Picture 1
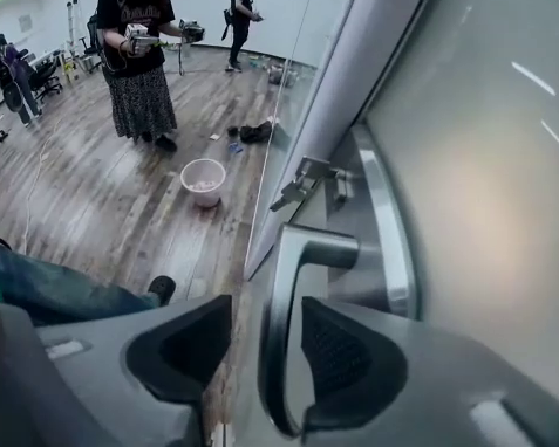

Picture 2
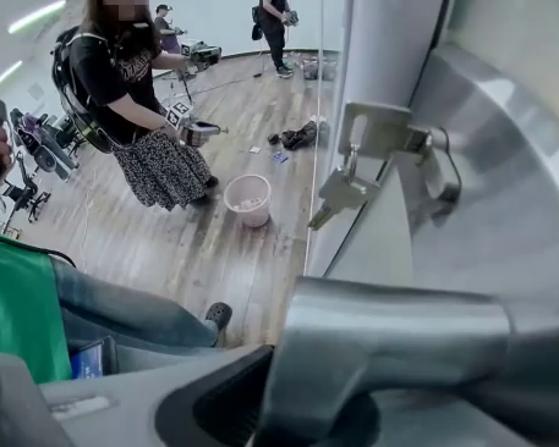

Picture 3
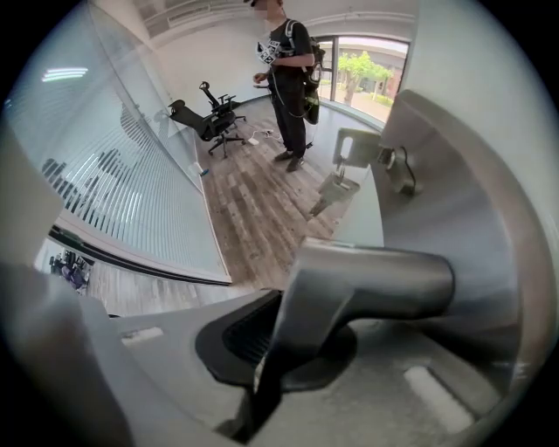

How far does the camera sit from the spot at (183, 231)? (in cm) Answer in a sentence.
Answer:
The z-distance from the camera to the spot at (183, 231) is 72.5 cm.
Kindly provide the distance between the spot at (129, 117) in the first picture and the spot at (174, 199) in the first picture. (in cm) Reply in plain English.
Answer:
Straight-line distance, the spot at (129, 117) in the first picture to the spot at (174, 199) in the first picture: 80.7 cm.
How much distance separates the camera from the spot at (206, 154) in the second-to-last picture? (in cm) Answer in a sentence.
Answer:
The distance from the camera to the spot at (206, 154) in the second-to-last picture is 165.4 cm.
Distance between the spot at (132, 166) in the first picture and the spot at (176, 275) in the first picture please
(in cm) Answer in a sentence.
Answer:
The estimated distance from the spot at (176, 275) in the first picture to the spot at (132, 166) in the first picture is 100.2 cm.
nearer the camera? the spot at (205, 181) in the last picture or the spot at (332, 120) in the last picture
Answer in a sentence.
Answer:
Checking the spot at (205, 181) in the last picture against the spot at (332, 120) in the last picture, the one with less depth is the spot at (205, 181) in the last picture.
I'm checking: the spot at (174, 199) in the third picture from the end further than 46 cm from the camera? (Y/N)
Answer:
Y.
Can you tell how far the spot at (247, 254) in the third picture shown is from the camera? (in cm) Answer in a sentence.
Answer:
The spot at (247, 254) in the third picture shown is at a depth of 111.7 cm.
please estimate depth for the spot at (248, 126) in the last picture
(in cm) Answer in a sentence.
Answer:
The z-distance from the camera to the spot at (248, 126) in the last picture is 219.1 cm.
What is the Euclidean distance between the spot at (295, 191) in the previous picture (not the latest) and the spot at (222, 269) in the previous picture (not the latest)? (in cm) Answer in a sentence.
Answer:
The 3D distance between the spot at (295, 191) in the previous picture (not the latest) and the spot at (222, 269) in the previous picture (not the latest) comes to 72.1 cm.
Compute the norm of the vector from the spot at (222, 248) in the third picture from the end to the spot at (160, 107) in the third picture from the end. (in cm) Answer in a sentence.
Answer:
A string stretched from the spot at (222, 248) in the third picture from the end to the spot at (160, 107) in the third picture from the end would measure 125.1 cm.
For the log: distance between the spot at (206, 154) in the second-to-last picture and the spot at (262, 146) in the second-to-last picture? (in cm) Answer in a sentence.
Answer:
The distance from the spot at (206, 154) in the second-to-last picture to the spot at (262, 146) in the second-to-last picture is 52.4 cm.
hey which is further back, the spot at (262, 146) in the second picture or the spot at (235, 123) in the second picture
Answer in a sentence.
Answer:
Of the two, the spot at (262, 146) in the second picture and the spot at (235, 123) in the second picture, the farther is the spot at (235, 123) in the second picture.
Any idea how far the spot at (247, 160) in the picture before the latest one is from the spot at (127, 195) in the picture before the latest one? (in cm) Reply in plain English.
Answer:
Straight-line distance, the spot at (247, 160) in the picture before the latest one to the spot at (127, 195) in the picture before the latest one: 126.9 cm.
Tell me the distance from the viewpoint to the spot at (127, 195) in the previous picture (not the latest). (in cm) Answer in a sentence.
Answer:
The spot at (127, 195) in the previous picture (not the latest) is at a depth of 156.1 cm.
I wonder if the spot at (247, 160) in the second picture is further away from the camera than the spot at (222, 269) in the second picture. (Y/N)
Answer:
Y.
